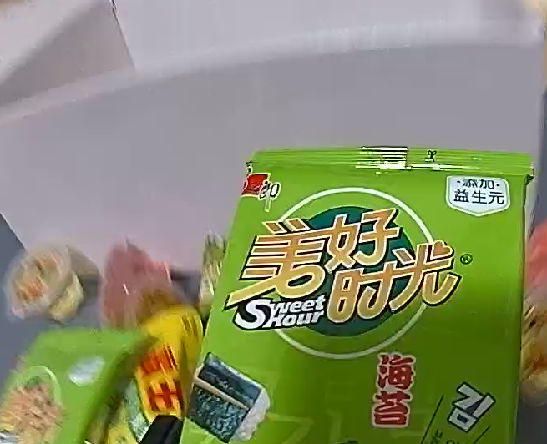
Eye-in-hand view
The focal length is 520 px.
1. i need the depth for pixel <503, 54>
approximately 6.4 inches
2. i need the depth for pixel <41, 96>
approximately 12.3 inches
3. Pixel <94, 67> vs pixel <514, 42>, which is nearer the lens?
pixel <514, 42>
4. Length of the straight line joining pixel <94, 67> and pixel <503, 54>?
approximately 12.1 inches
